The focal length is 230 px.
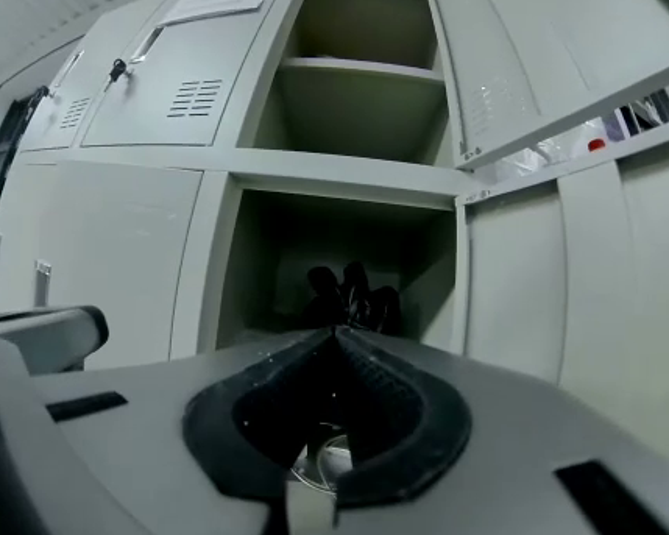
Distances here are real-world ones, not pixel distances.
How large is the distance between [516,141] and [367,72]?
0.262 metres

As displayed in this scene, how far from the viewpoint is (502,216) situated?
18.2 centimetres

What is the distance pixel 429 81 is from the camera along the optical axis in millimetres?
288

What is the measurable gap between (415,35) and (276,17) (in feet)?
1.084

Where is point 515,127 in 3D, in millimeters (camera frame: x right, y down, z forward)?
(170, -120, 159)

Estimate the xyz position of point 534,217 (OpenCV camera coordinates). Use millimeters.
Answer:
(160, -32, 152)

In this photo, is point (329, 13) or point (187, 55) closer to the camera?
point (187, 55)

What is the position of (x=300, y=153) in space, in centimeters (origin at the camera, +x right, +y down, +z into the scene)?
(-3.6, -11.5, 21.9)

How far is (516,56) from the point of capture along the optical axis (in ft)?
0.461

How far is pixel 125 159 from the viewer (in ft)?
0.717

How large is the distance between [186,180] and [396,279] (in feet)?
1.685

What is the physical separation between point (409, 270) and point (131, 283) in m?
0.496

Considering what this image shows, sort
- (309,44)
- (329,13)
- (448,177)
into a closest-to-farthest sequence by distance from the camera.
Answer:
(448,177), (329,13), (309,44)

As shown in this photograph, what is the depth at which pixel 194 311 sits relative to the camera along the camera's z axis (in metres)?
0.215

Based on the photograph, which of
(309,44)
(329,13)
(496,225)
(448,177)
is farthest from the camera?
(309,44)

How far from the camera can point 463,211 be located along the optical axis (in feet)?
0.697

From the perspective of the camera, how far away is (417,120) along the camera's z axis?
385mm

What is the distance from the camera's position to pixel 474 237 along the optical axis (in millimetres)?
215

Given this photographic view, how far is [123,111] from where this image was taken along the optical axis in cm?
22.3

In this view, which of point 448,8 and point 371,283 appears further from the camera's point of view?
point 371,283

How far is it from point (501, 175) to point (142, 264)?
15.90 inches

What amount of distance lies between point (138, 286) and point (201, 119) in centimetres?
20.5

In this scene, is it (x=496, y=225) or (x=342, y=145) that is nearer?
(x=496, y=225)
